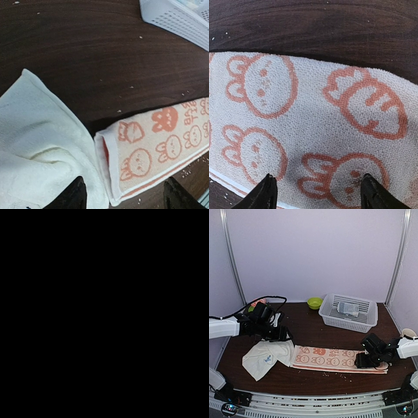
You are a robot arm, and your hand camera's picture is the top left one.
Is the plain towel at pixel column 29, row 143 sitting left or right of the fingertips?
left

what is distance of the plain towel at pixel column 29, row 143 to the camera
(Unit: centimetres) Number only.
14.9

